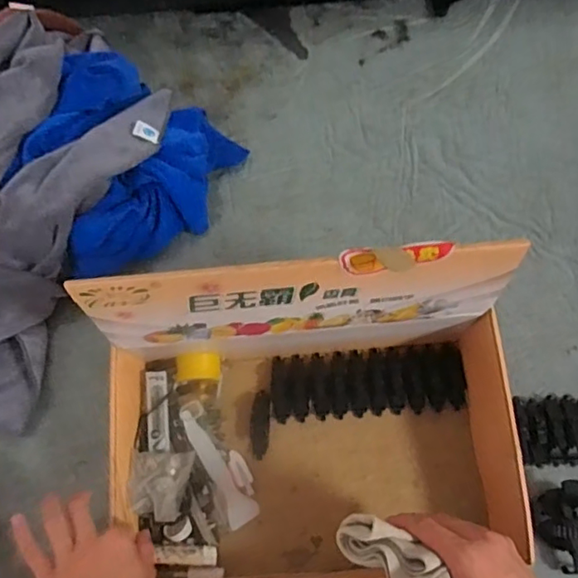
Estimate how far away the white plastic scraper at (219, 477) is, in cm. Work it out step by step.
Opposite edges: (180, 410), (246, 524)
Actual span: about 15.5 cm
Apparent span = sqrt((246 - 180)^2 + (524 - 410)^2) = 132 px
Focal length: about 560 px
Depth = focal length * actual span / apparent span = 560 * 15.5 / 132 = 65.8 cm
